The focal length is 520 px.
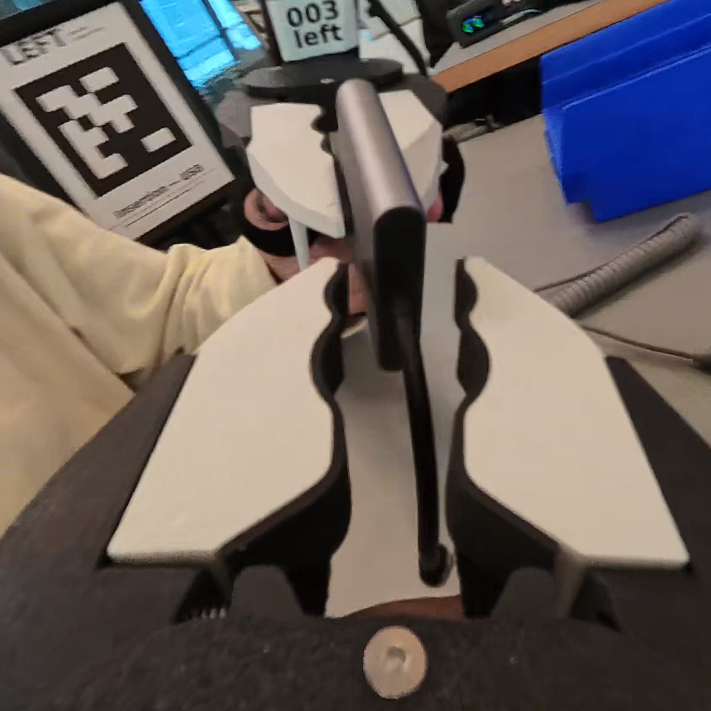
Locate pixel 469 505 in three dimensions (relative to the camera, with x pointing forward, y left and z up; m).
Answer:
(0.072, -0.016, -0.020)

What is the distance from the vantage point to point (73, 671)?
0.191ft

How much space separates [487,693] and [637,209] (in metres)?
0.41

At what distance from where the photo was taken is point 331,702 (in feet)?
0.17

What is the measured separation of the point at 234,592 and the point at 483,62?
78.4cm

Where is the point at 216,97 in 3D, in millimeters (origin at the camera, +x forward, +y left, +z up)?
(4555, 1219, 2332)

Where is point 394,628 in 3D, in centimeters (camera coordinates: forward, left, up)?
(5.5, -0.4, -2.7)

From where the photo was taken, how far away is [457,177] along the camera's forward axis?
0.808ft

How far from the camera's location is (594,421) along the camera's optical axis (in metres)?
0.08

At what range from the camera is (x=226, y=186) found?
0.78 metres

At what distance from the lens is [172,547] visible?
0.223 feet

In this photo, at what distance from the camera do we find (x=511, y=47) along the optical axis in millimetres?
657

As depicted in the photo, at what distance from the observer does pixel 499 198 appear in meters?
0.52

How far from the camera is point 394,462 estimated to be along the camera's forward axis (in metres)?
0.30
